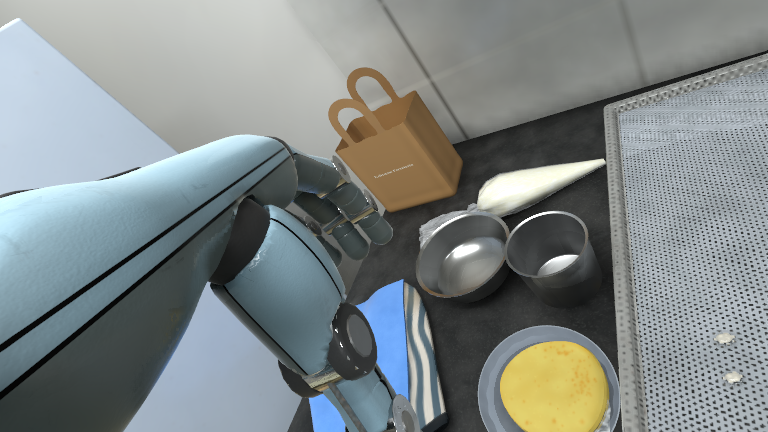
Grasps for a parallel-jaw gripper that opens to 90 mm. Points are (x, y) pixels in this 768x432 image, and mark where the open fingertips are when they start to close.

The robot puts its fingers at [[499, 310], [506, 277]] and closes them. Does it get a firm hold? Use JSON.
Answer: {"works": false, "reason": "finger_hits_object"}

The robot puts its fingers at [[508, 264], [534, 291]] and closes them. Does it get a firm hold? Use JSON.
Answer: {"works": false, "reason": "finger_hits_object"}

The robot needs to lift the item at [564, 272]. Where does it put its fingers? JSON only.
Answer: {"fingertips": [[510, 290], [540, 273]]}

